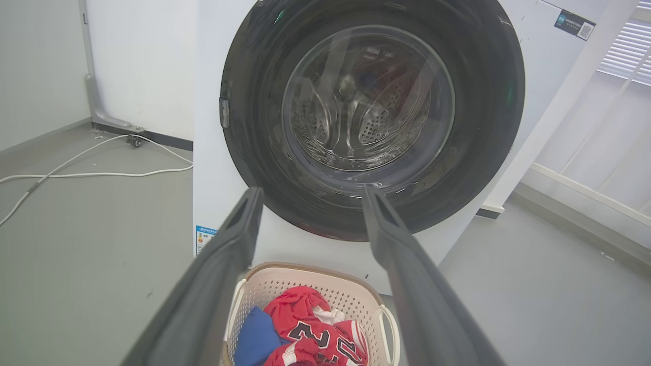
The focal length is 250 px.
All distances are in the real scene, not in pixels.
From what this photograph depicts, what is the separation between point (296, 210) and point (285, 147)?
0.420 feet

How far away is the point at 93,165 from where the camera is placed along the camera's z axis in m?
0.893

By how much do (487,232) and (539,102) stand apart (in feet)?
3.016

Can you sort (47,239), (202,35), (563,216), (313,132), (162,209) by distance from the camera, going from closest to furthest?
(202,35) → (313,132) → (47,239) → (162,209) → (563,216)

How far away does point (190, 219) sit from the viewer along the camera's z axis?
786 millimetres

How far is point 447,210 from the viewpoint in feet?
1.572

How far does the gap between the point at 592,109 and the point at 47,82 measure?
2.608 metres

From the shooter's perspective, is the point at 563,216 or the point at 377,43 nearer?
the point at 377,43

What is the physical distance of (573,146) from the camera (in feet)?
4.894

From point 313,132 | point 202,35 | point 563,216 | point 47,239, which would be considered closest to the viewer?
point 202,35

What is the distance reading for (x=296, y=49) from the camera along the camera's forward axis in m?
0.389

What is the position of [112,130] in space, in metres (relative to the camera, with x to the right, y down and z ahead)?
(-0.923, -0.198, 1.077)

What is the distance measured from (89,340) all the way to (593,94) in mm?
2375

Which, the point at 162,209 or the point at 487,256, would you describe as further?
the point at 487,256

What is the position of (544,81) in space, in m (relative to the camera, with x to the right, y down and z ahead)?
(0.370, -0.157, 0.399)

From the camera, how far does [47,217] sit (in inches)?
26.02

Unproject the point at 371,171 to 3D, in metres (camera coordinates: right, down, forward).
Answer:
(0.105, -0.008, 0.544)

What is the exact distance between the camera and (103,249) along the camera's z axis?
0.628 m

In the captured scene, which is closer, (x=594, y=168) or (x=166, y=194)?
(x=166, y=194)

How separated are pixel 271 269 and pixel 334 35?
46.4 centimetres

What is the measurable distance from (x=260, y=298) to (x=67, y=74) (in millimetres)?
1067

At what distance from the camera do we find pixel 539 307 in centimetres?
81.6

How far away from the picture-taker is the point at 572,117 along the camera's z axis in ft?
4.739
